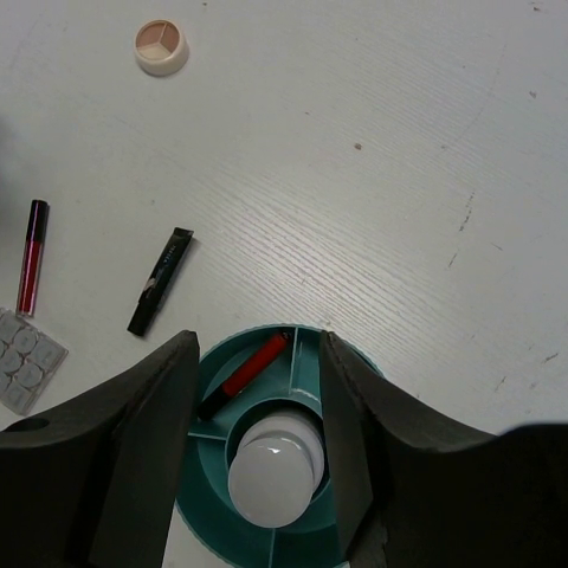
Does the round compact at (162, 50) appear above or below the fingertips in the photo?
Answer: above
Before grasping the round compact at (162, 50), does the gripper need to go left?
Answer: yes
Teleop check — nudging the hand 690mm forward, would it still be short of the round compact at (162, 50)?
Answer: no
